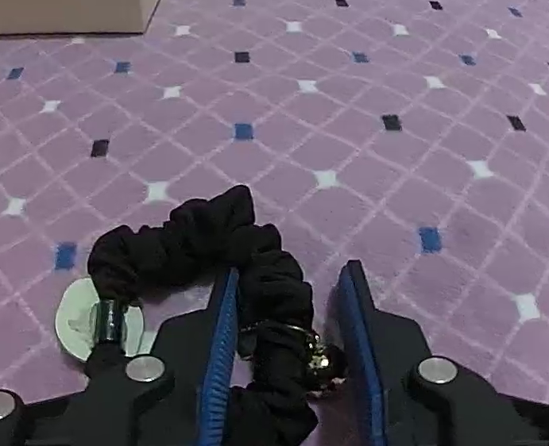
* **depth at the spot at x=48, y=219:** 15 cm
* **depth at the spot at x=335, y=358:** 11 cm
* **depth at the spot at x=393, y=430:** 7 cm
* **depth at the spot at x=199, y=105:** 18 cm
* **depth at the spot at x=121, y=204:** 15 cm
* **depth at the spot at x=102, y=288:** 12 cm
